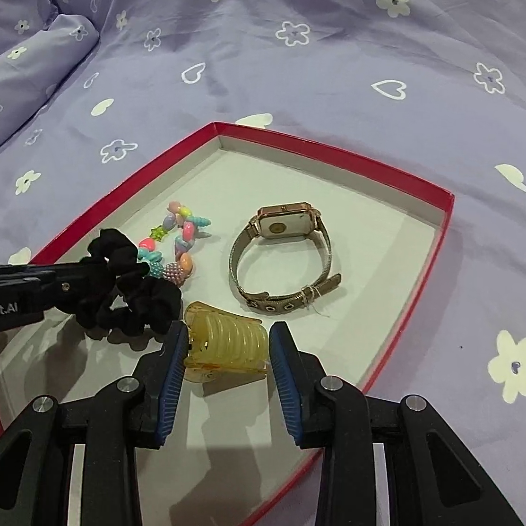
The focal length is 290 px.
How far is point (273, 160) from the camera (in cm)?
22.7
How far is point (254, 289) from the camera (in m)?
0.159
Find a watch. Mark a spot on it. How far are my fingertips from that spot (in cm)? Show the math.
Where the fingertips would meet: pixel (228, 333), depth ≈ 12.9 cm
Watch: pixel (294, 219), depth ≈ 16.4 cm
Ahead = object depth - fingertip depth = 16.4 - 12.9 = 3.5 cm
Right of the fingertips ≈ 3.8 cm
Down from the fingertips ≈ -5.6 cm
Total distance = √(ahead² + right² + down²) = √(3.5² + 3.8² + (-5.6)²) = 7.6 cm
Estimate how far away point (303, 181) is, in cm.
20.4
